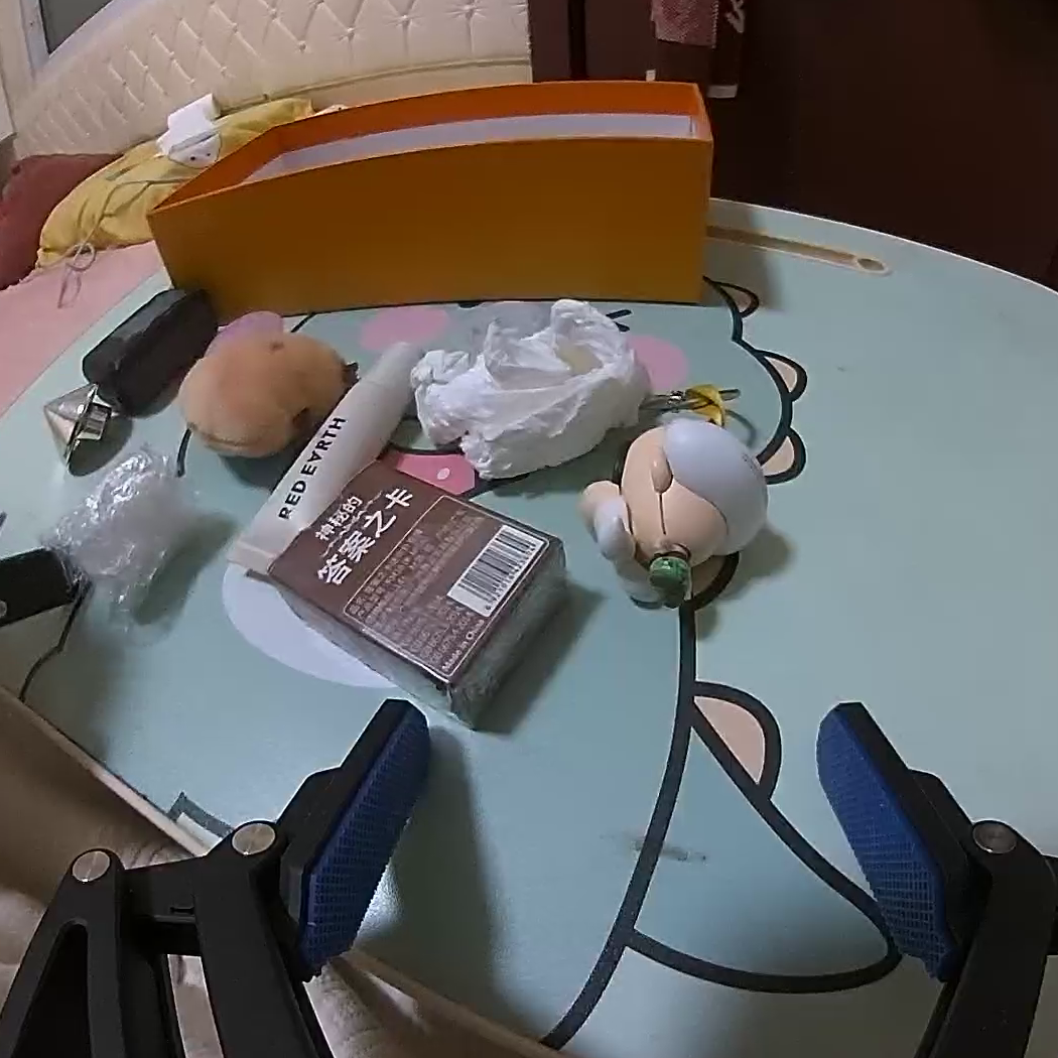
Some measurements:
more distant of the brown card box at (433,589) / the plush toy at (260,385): the plush toy
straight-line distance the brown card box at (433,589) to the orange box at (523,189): 15 centimeters
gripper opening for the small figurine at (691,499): 4 centimeters
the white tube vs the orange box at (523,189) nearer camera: the white tube
